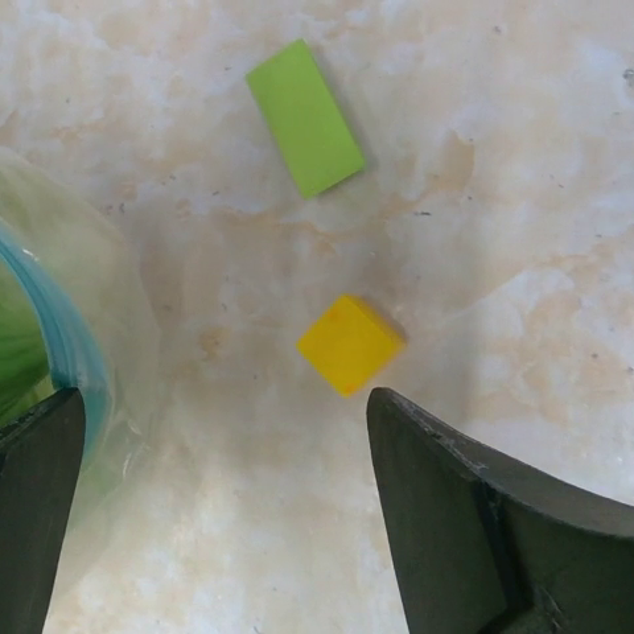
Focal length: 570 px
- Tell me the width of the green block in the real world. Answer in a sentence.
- To fit around the green block, the fingers should spread 2.4 cm.
